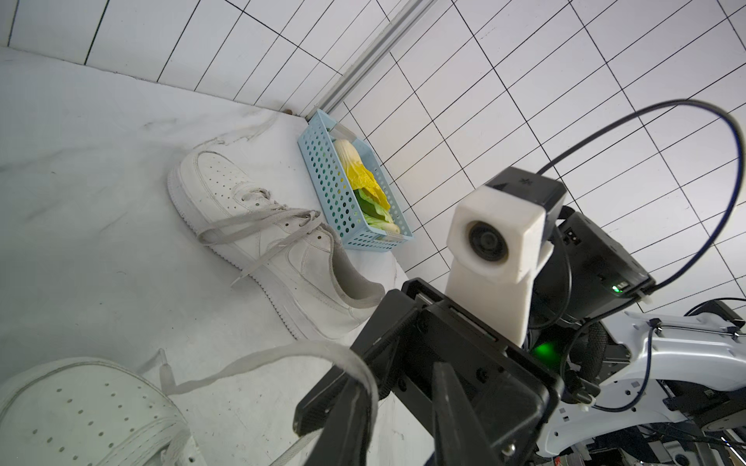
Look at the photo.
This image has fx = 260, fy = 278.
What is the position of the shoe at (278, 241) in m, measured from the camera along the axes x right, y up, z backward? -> (-0.117, -0.008, -0.285)
